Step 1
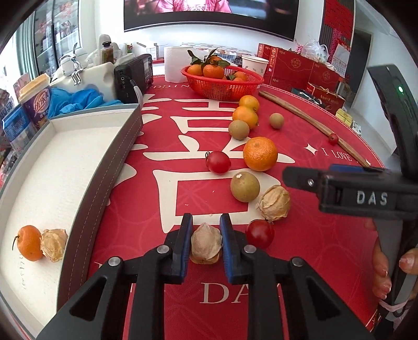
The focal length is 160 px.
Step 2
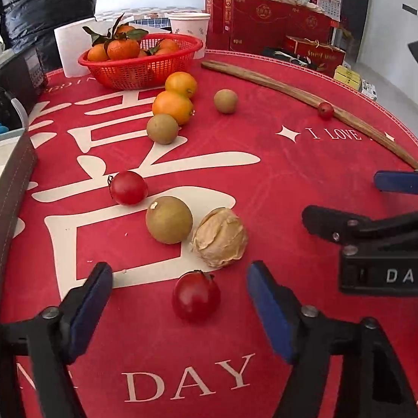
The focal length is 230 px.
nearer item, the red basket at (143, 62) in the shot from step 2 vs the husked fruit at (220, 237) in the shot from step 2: husked fruit
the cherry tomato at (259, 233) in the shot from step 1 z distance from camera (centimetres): 10.5
